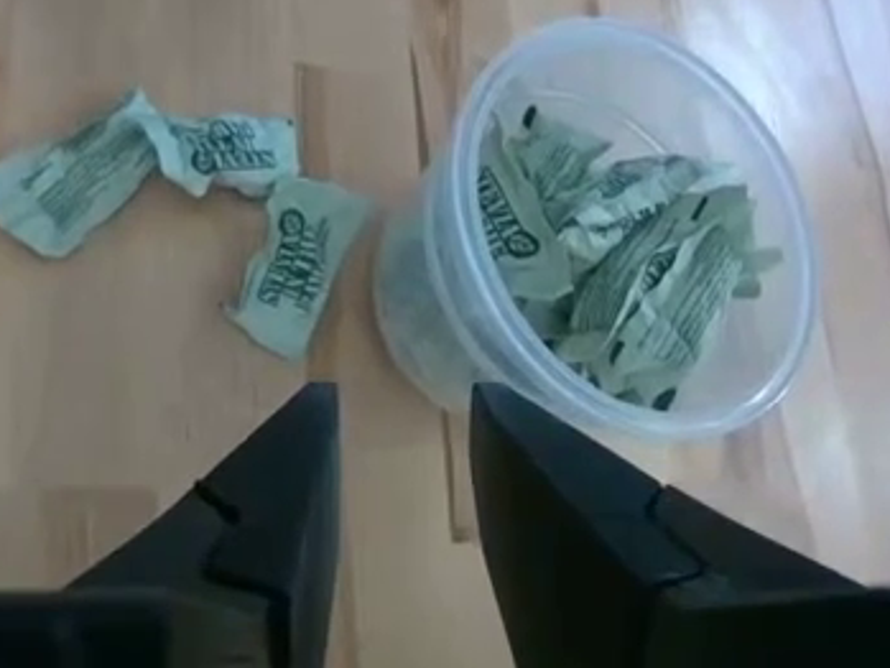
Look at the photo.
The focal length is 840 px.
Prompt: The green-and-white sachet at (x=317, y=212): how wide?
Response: 0.023 m.

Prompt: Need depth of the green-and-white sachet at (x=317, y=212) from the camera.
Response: 0.252 m.

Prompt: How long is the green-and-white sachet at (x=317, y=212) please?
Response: 0.053 m.

